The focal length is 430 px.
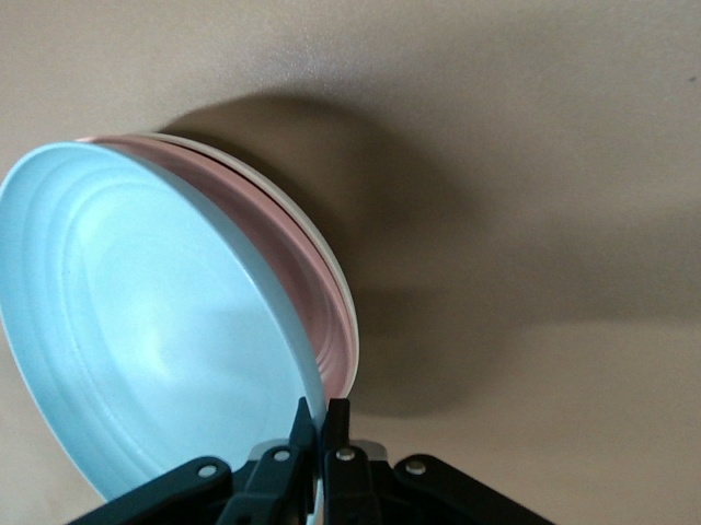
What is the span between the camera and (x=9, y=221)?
0.180 m

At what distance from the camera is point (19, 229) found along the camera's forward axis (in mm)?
184

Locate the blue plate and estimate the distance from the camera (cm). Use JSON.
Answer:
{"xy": [144, 329], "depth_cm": 20.3}

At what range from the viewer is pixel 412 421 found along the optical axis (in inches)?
10.39

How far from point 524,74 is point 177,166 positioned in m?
0.132

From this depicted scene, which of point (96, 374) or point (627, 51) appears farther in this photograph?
point (96, 374)

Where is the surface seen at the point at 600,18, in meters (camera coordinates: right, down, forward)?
(0.082, -0.081, 0.138)

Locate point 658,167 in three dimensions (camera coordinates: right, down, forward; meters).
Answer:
(0.111, -0.035, 0.153)

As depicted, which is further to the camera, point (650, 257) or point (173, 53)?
point (173, 53)

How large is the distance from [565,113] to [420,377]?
0.508 feet

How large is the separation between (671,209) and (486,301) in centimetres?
8.2

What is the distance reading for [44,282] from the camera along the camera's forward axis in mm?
202

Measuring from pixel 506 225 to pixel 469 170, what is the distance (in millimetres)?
30

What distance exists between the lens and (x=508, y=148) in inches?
6.62

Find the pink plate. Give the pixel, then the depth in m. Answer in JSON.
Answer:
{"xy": [319, 306], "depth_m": 0.179}

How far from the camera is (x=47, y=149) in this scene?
0.504 ft

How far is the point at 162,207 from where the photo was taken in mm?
163

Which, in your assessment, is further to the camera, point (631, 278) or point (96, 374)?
point (96, 374)

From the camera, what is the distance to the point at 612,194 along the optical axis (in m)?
0.162
